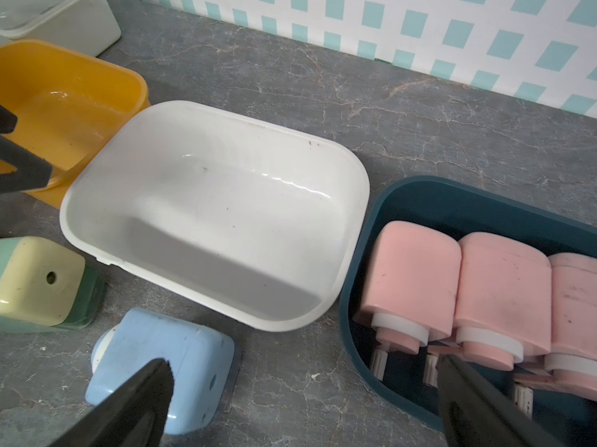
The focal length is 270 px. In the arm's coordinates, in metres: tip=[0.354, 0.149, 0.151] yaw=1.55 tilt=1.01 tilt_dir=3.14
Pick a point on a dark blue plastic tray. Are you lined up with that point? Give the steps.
Dark blue plastic tray: at (430, 201)
Where the gripper would land if it went straight down: (305, 391)
Gap right in the image ≈ 0.112 m
Gap up in the image ≈ 0.138 m
Image right, in the arm's axes = (cos(yaw), sin(yaw)) = (cos(1.55), sin(1.55)) = (0.021, 1.000)
Image up, in the arm's axes = (-sin(yaw), cos(yaw)) = (-1.000, 0.021)
Move = gap right × image right + gap up × image up = 0.112 × (0.021, 1.000) + 0.138 × (-1.000, 0.021) = (-0.136, 0.115) m
New position = tip + move = (0.354, 0.149) + (-0.136, 0.115) = (0.218, 0.264) m
Distance to move = √((-0.136)² + 0.115²) = 0.178 m
Lined up (within 0.02 m)? 0.178 ≥ 0.02, so no
